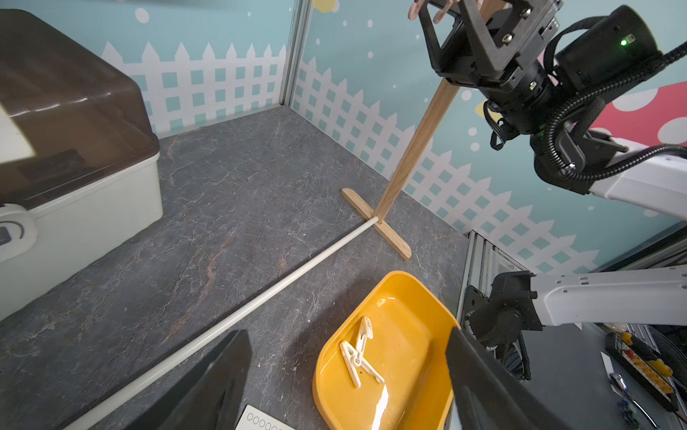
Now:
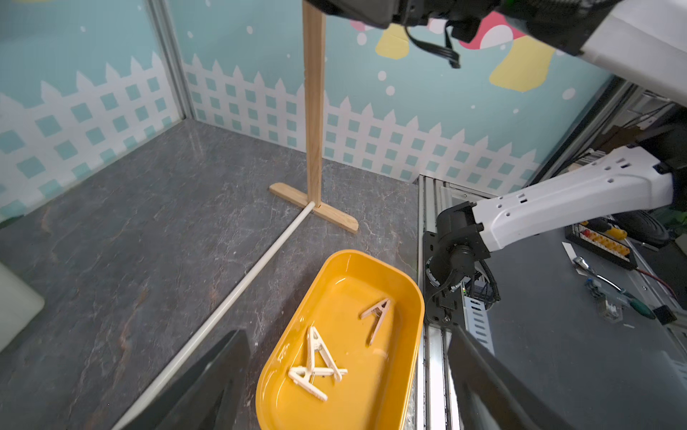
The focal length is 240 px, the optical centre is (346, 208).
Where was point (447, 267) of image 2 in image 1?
[490, 323]
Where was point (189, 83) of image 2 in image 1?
[298, 78]
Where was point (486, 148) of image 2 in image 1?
[548, 231]
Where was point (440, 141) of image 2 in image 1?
[505, 208]
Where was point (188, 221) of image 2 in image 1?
[272, 193]
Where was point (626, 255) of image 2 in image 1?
[668, 393]
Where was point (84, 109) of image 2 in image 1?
[223, 73]
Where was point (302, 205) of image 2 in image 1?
[366, 217]
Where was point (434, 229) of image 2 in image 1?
[477, 285]
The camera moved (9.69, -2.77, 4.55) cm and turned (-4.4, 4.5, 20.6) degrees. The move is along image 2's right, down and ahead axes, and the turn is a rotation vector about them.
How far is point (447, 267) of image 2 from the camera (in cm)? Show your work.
In image 1: (490, 323)
Lens distortion: small, but non-square pixels can throw off triangulation
Depth ≈ 41.3 cm
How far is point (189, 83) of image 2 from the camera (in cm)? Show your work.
In image 1: (298, 78)
Lens distortion: small, but non-square pixels can throw off triangulation
Depth ≈ 69.5 cm
